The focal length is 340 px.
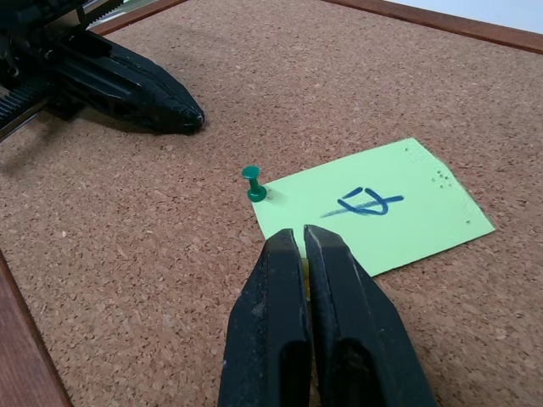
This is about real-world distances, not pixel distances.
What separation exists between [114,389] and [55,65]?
0.493ft

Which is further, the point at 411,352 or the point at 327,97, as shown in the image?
the point at 327,97

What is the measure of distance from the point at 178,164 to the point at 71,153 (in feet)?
0.191

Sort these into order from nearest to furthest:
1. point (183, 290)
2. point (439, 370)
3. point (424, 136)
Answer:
1. point (439, 370)
2. point (183, 290)
3. point (424, 136)

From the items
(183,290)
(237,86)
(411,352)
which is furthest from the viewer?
(237,86)

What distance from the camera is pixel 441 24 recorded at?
211mm

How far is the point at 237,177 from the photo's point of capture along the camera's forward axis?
0.142 meters

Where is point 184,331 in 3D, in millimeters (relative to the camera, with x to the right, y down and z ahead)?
(-25, 39, 102)

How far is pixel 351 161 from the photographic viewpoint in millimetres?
141

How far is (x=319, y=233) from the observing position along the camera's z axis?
96 mm

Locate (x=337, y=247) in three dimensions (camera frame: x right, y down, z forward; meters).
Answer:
(0.018, 0.011, 0.085)

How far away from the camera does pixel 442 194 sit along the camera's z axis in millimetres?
126

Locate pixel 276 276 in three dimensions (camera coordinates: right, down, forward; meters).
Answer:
(0.002, 0.016, 0.073)

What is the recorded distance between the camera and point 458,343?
0.093 m

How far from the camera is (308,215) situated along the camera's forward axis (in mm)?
125

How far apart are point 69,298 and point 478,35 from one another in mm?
250

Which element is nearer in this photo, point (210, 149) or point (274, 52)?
point (210, 149)

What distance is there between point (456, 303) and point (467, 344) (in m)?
0.012

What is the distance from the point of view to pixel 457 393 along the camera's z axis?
0.085m

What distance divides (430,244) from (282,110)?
0.096 metres

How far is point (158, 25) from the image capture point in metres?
0.257

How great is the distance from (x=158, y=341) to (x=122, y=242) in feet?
0.139
